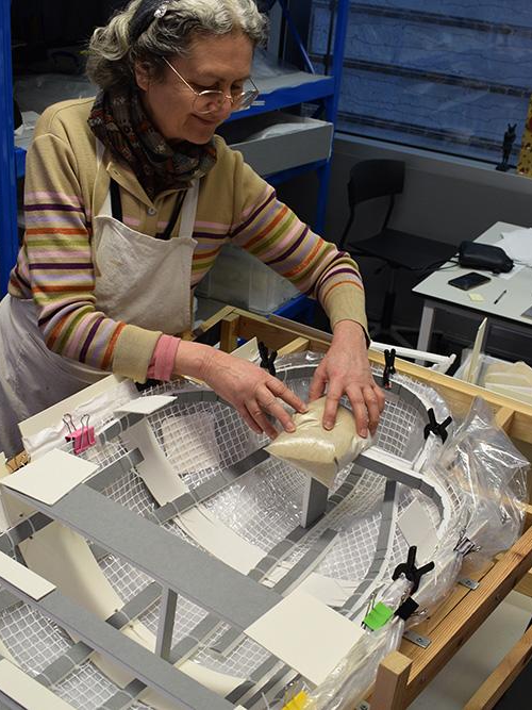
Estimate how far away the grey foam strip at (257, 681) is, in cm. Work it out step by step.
Edge pixels: (234, 704), (279, 660)
Physical size ≈ 8.6 cm
Size in pixels = √((279 - 234)² + (704 - 660)²) = 63 px
Focal length ≈ 880 px
Distance from the camera = focal length · physical size / size in pixels = 880 · 8.6 / 63 = 120.1 cm
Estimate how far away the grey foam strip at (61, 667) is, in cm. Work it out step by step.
Edge pixels: (43, 684), (87, 646)
Physical size ≈ 7.8 cm
Size in pixels = √((87 - 43)² + (684 - 646)²) = 58 px
Distance from the camera = focal length · physical size / size in pixels = 880 · 7.8 / 58 = 118.3 cm
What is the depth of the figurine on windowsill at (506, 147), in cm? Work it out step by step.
Edge pixels: (512, 123), (502, 171)
Physical size ≈ 23.8 cm
Size in pixels = √((512 - 502)² + (171 - 123)²) = 49 px
Distance from the camera = focal length · physical size / size in pixels = 880 · 23.8 / 49 = 427.4 cm
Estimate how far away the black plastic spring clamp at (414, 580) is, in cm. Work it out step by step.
Edge pixels: (416, 555), (394, 614)
Physical size ≈ 8.2 cm
Size in pixels = √((416 - 394)² + (614 - 555)²) = 63 px
Distance from the camera = focal length · physical size / size in pixels = 880 · 8.2 / 63 = 114.5 cm
